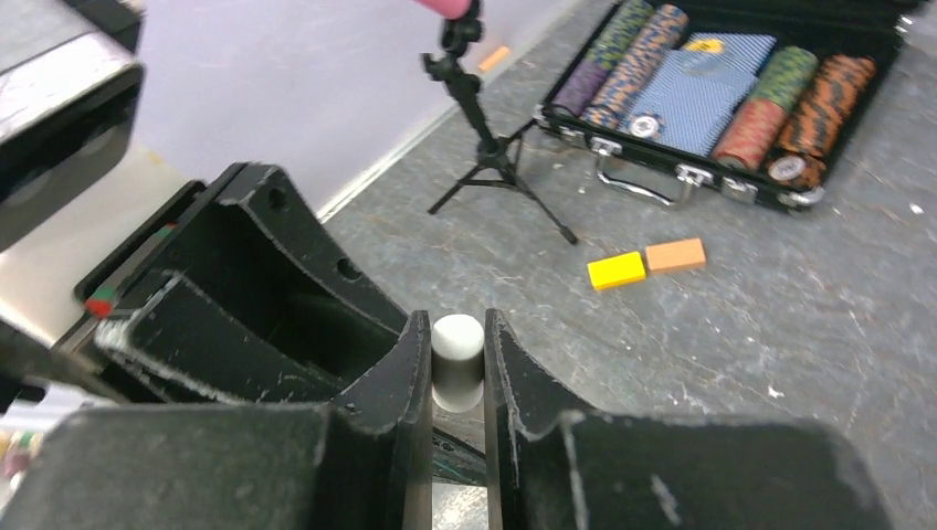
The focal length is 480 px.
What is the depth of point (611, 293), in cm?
47.0
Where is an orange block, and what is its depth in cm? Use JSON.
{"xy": [674, 256], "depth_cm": 45.0}
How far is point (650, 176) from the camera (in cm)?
50.7
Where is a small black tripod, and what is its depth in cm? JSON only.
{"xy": [460, 30], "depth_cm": 39.4}
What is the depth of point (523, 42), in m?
0.692
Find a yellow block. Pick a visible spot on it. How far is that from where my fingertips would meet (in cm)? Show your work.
Where the fingertips would meet: pixel (461, 320), depth: about 15.0 cm
Yellow block: pixel (616, 271), depth: about 46.6 cm
Forward = object depth - fingertip depth = 46.6 - 15.0 = 31.6 cm
Right of the fingertips: about 14.8 cm
Down from the fingertips: about -1.2 cm
Total distance = sqrt(forward^2 + right^2 + down^2) = sqrt(31.6^2 + 14.8^2 + (-1.2)^2) = 34.9 cm
